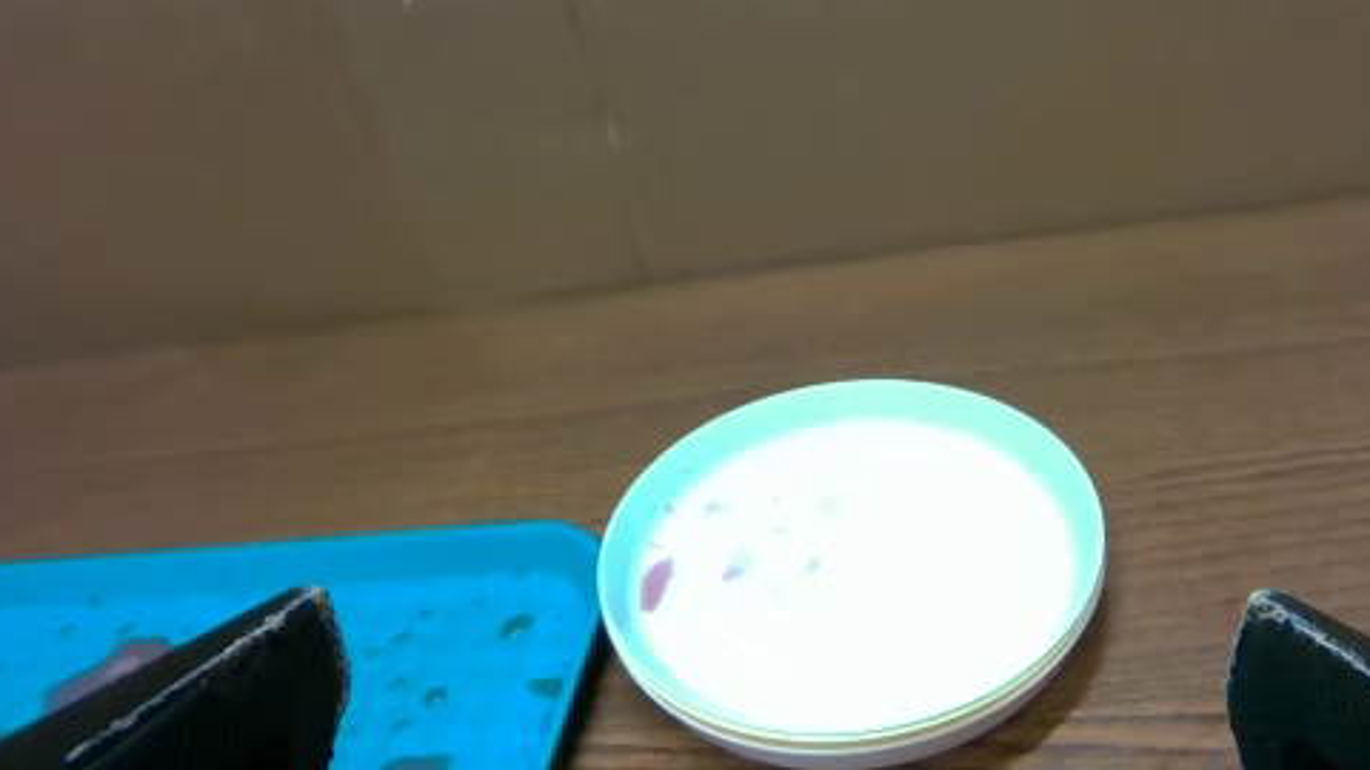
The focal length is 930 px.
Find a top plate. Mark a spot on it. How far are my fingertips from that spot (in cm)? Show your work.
Where the fingertips would meet: at (780, 638), depth ≈ 9.5 cm
Top plate: at (857, 543), depth ≈ 36.2 cm
Forward = object depth - fingertip depth = 36.2 - 9.5 = 26.7 cm
Right of the fingertips ≈ 3.0 cm
Down from the fingertips ≈ 6.1 cm
Straight-line distance = √(forward² + right² + down²) = √(26.7² + 3.0² + 6.1²) = 27.6 cm
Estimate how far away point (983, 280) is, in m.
0.57
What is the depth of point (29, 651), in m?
0.41
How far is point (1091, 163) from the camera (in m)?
0.59
